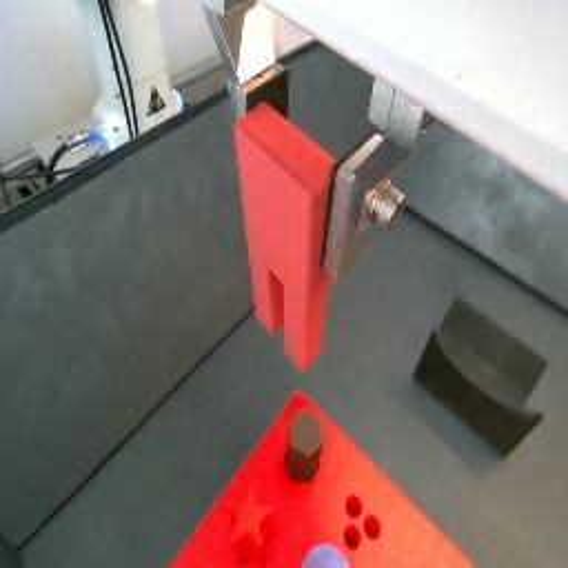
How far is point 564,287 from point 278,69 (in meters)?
0.56

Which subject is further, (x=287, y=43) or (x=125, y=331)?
(x=287, y=43)

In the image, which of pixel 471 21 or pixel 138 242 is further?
pixel 138 242

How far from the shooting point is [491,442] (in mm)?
402

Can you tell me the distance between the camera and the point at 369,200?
11.2 cm

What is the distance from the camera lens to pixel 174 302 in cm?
43.6

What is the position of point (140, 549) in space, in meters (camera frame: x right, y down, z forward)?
(-0.138, 0.199, 0.348)

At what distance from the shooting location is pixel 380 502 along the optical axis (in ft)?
1.07

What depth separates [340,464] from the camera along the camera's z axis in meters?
0.34

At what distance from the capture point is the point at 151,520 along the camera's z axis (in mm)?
361

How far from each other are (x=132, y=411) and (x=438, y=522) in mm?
351

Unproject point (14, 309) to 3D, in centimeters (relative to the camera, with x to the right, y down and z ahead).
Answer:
(-26.5, 1.8, 34.6)

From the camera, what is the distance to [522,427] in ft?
1.19

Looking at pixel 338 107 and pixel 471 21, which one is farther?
pixel 338 107

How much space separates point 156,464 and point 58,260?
19.9 centimetres

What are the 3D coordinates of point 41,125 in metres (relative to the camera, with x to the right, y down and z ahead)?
(-0.498, -0.255, 0.725)

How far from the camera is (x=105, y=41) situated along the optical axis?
0.51m

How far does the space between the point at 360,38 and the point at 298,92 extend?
51.1 centimetres

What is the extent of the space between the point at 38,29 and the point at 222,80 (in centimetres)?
40.4

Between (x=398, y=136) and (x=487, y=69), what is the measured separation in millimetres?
40

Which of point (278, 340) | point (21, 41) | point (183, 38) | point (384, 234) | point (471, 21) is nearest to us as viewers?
point (471, 21)

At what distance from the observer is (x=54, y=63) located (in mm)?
697

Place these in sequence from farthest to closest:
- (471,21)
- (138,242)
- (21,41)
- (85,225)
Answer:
(21,41) → (138,242) → (85,225) → (471,21)
